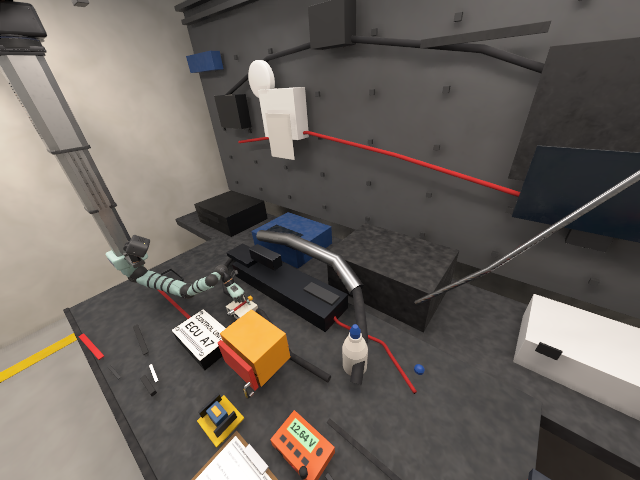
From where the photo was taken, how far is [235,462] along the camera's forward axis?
102.2cm

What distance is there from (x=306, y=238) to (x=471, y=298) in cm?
125.9

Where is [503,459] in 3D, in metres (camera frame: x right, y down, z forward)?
(0.696, 0.832, 0.986)

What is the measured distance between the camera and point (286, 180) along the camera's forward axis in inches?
108.91

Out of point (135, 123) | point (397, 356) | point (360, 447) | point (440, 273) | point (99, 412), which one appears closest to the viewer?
point (360, 447)

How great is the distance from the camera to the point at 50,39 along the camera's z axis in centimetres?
225.4

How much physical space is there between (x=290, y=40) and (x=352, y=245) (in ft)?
5.450

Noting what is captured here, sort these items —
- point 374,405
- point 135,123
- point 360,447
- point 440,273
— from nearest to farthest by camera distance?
point 360,447 → point 374,405 → point 440,273 → point 135,123

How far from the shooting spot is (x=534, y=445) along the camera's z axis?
1.016 metres

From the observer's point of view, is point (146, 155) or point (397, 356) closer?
point (397, 356)

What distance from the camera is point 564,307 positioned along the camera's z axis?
138.0 cm

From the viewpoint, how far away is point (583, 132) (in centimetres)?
115.6

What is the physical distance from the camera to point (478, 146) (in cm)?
153.9

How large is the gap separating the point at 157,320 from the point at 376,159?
6.248 ft

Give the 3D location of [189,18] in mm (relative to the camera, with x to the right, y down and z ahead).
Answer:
(-1242, -2108, 2474)

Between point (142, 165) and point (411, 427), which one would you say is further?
point (142, 165)

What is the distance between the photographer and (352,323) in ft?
5.173

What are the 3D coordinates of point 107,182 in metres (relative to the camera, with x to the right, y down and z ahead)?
(-2.323, -0.629, 2.842)

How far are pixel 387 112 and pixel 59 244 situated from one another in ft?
11.182

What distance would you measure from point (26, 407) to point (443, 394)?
3.092 meters

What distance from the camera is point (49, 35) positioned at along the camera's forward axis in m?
2.244

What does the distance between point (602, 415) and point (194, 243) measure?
4.154 meters

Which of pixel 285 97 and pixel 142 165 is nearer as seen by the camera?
pixel 285 97
